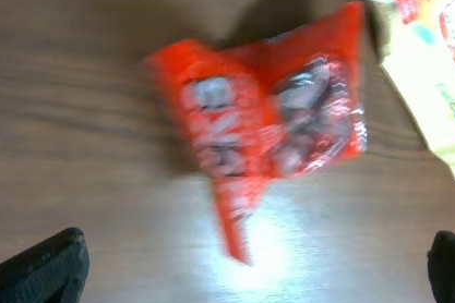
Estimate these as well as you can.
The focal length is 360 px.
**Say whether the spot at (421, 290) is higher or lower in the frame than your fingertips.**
lower

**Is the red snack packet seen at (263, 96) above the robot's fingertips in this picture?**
yes

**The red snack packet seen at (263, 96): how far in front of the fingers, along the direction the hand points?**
111 millimeters

